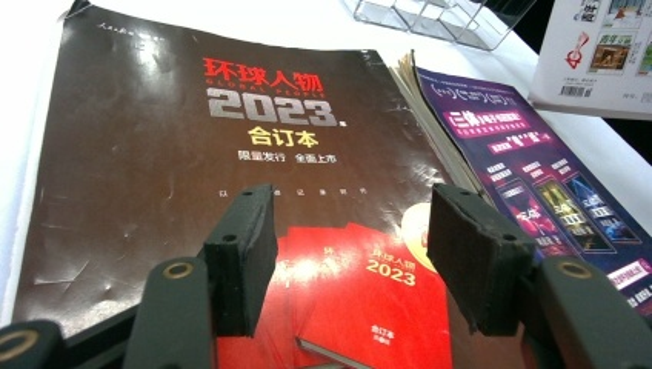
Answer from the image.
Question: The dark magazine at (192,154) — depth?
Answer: 16 cm

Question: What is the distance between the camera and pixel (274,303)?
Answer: 13 cm

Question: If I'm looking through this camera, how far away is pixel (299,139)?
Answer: 19 cm

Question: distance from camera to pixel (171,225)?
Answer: 13 cm

